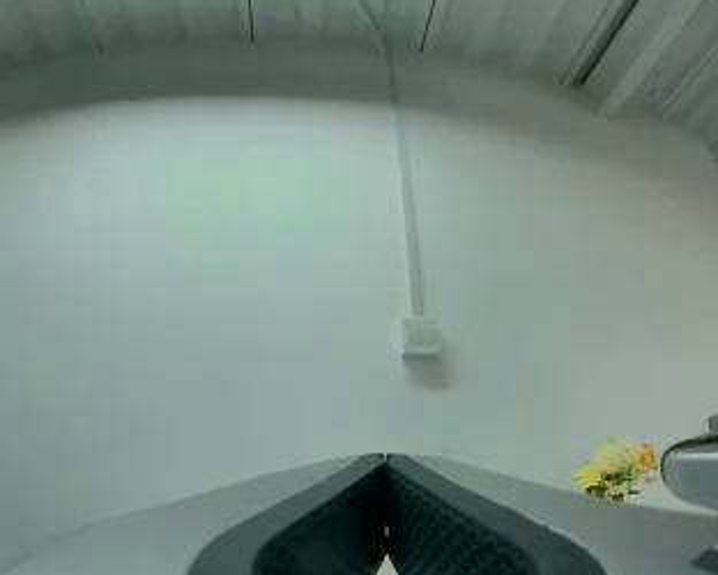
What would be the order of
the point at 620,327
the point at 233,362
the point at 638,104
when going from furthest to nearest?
the point at 638,104 > the point at 620,327 > the point at 233,362

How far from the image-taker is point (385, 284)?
0.876 metres

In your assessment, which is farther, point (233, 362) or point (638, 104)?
point (638, 104)

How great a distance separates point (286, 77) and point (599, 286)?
4.319ft

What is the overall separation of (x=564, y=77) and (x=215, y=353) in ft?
6.282

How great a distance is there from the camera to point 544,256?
3.178 ft

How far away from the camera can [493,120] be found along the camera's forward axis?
1202 mm

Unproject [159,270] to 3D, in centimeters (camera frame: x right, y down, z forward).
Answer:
(-50.9, -4.4, 83.0)

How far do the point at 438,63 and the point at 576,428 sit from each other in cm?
147.4

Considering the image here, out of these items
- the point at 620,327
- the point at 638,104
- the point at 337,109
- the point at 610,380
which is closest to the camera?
the point at 610,380

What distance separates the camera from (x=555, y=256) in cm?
97.4

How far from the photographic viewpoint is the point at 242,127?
1.046 metres

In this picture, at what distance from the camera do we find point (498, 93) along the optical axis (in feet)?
4.225

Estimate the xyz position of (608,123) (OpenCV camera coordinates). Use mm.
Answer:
(1194, -805, 1343)

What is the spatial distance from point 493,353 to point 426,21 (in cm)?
134.3

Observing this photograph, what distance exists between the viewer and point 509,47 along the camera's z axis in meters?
1.298

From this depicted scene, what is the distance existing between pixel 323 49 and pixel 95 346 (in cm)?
133.6

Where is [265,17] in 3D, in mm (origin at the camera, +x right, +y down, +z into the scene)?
(-395, -1098, 1189)

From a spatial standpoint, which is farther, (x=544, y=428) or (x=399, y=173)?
(x=399, y=173)

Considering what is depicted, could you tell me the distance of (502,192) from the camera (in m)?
1.053

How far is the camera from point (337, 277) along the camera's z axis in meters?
0.871

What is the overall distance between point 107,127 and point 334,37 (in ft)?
3.164

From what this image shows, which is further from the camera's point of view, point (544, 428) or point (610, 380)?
point (610, 380)
